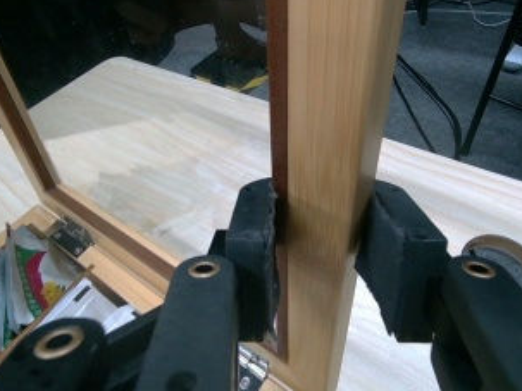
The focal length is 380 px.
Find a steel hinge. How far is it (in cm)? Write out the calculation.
Pixel: (71, 238)
Endpoints: (60, 248), (82, 226)
Apparent span = √((82 − 60)² + (248 − 226)²) = 31 px
Actual span ≈ 2.0 cm
Distance = focal length × actual span / apparent span = 380 × 2.0 / 31 = 24.5 cm
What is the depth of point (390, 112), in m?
1.33
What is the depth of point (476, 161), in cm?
113.1
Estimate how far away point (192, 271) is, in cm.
6.8
